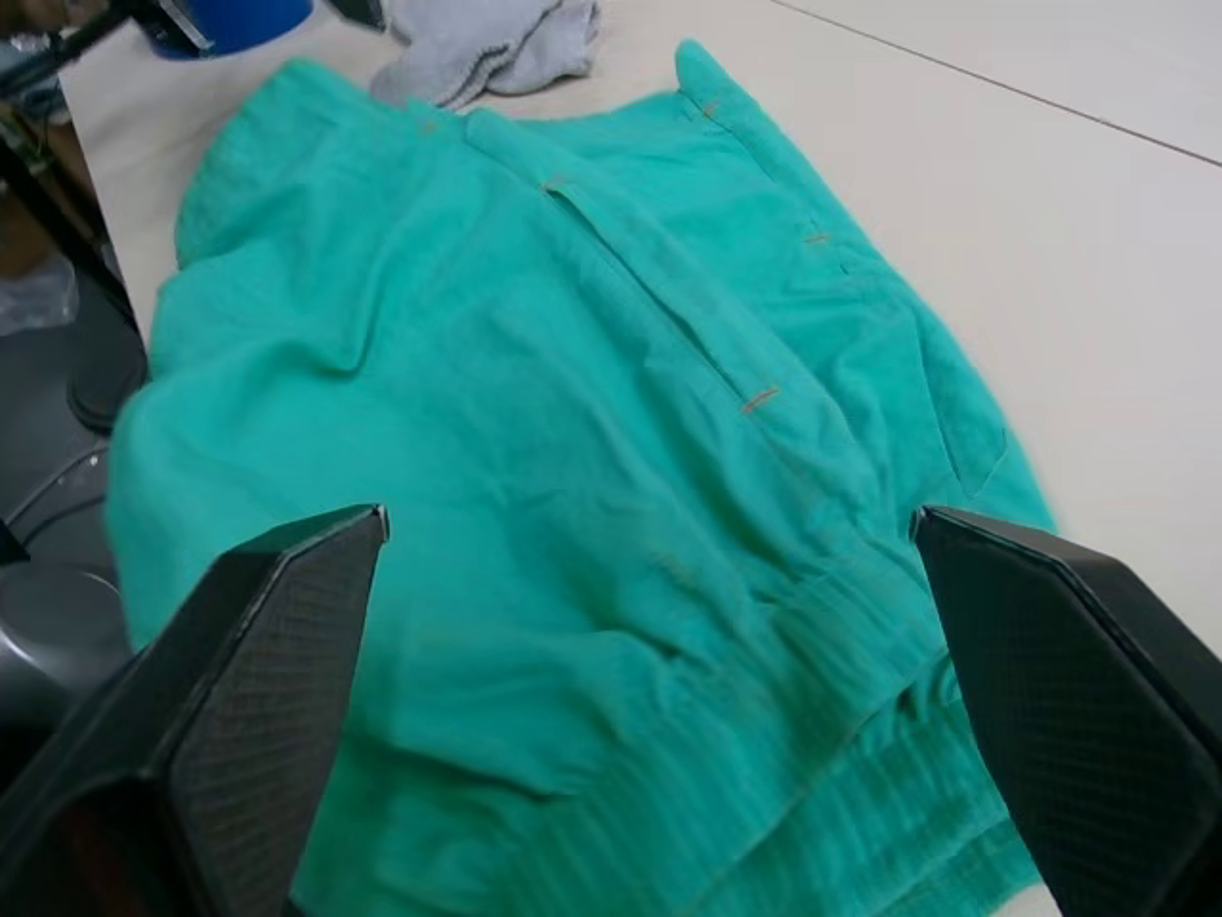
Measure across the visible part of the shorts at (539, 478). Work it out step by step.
Real size ≈ 23.1 cm
Endpoints: (109, 478), (1035, 478)
Apparent size = 1035 − 109 = 926 px
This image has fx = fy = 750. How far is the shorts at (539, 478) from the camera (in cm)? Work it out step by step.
Depth = focal length × real size / apparent size = 750 × 23.1 / 926 = 18.7 cm
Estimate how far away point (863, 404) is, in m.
0.201
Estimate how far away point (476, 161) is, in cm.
30.2
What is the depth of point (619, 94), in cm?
37.9
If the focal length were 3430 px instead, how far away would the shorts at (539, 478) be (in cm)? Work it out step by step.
Depth = focal length × real size / apparent size = 3430 × 23.1 / 926 = 85.6 cm
